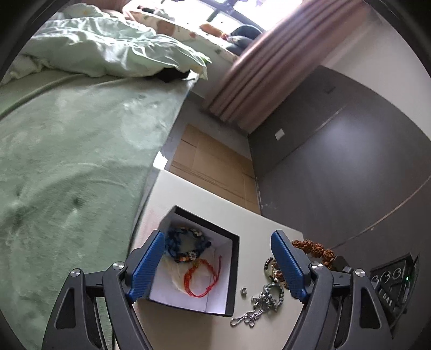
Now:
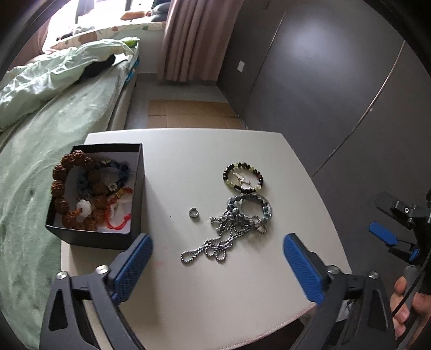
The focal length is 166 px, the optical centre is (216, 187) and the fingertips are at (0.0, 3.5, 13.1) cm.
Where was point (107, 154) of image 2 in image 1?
[200, 227]
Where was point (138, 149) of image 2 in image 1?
[233, 238]
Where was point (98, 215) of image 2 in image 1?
[180, 280]
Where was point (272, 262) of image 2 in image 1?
[276, 329]
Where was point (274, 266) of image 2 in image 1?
[276, 332]
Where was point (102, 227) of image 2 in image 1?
[183, 291]
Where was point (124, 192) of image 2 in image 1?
[201, 263]
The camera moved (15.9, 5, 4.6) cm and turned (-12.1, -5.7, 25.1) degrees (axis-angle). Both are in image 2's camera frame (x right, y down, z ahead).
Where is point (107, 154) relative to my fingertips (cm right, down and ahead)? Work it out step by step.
In image 1: (200, 227)
Lens distortion: too large to triangulate
Depth ≈ 17.6 cm
Right of the camera ≈ -14.0 cm
Down from the camera ≈ -4.2 cm
From the fingertips = (right, down, depth) - fingertips = (-14.0, -4.2, 17.6) - (0.0, 3.5, 13.1) = (-14.0, -7.7, 4.5) cm
Between the fingers? no
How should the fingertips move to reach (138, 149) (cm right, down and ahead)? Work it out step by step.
In image 1: (233, 238)
Lens distortion: too large to triangulate
Depth ≈ 18.3 cm
Right of the camera ≈ -9.6 cm
Down from the camera ≈ -4.6 cm
From the fingertips = (right, down, depth) - fingertips = (-9.6, -4.6, 18.3) - (0.0, 3.5, 13.1) = (-9.6, -8.1, 5.2) cm
Between the fingers? no
